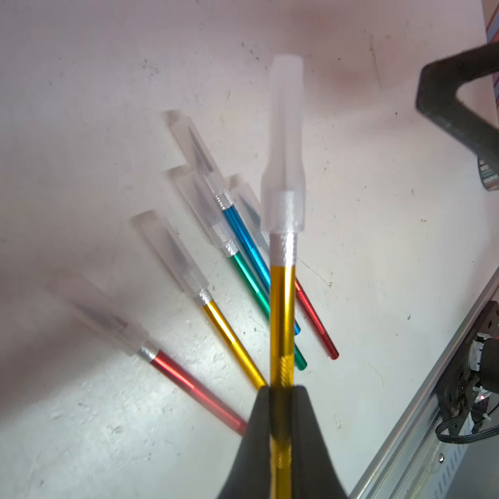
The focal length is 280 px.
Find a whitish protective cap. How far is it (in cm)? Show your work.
Location: (93, 309)
Opposite edges: (56, 276), (141, 348)
Span in the image = √((141 − 56)² + (348 − 276)²) = 111 px
Physical span ≈ 4.8 cm
Depth = focal length × physical span ÷ span in the image = 280 × 4.8 ÷ 111 = 12.1 cm
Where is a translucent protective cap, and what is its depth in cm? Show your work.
Location: (151, 224)
Opposite edges: (143, 213), (202, 290)
Span in the image = √((202 − 143)² + (290 − 213)²) = 97 px
Physical span ≈ 4.7 cm
Depth = focal length × physical span ÷ span in the image = 280 × 4.7 ÷ 97 = 13.6 cm
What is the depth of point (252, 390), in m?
0.174
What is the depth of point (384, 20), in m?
0.265
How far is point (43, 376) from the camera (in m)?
0.114
